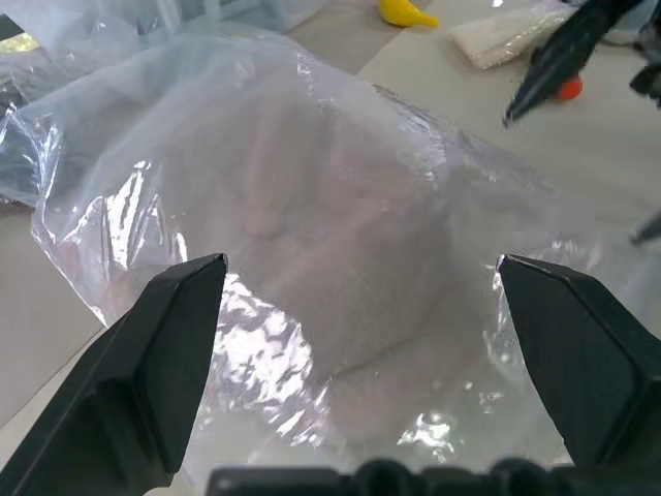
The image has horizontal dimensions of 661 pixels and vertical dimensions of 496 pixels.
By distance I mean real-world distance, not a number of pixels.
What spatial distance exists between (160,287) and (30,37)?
42.1 cm

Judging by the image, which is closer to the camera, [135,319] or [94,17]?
[135,319]

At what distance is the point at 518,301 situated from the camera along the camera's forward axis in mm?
93

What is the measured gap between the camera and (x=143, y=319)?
0.067m

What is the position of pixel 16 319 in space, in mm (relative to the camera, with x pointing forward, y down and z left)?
(225, 38, 174)

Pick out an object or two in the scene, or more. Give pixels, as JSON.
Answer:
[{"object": "cap", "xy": [340, 301]}]

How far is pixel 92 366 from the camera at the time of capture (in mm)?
61

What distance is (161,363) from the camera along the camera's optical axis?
0.214 feet

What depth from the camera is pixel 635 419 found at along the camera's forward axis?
0.198 ft

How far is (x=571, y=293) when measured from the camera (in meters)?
0.074

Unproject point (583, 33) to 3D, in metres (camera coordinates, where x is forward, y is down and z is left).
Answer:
(0.169, -0.093, -0.109)

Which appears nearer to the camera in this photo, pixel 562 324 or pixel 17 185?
pixel 562 324

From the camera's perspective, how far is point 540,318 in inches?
3.29

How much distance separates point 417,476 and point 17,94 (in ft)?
1.175

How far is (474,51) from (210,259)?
0.426m

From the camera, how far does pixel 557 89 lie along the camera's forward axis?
0.575ft

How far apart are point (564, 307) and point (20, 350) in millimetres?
259

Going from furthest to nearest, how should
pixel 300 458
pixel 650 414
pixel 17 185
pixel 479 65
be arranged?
1. pixel 479 65
2. pixel 17 185
3. pixel 300 458
4. pixel 650 414
